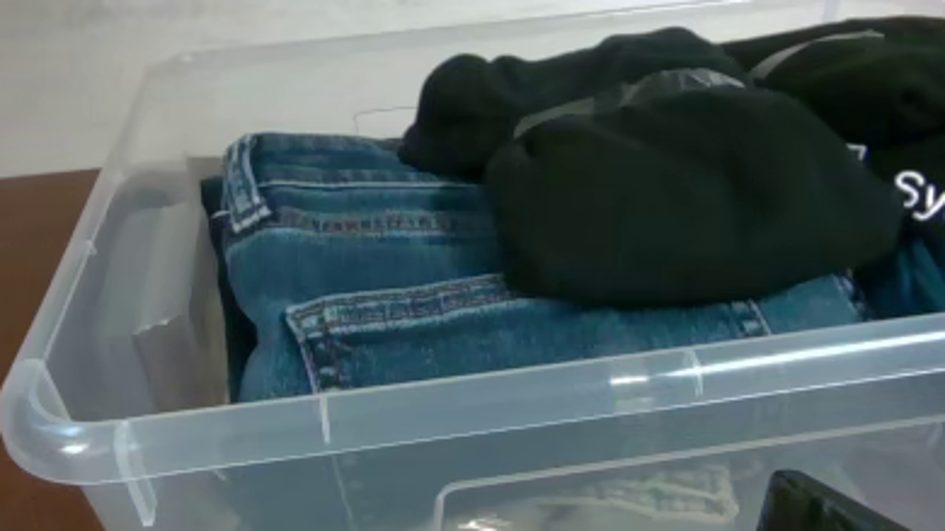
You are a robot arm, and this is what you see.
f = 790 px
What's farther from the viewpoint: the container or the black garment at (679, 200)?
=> black garment
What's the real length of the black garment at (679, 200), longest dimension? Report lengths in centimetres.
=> 11.4
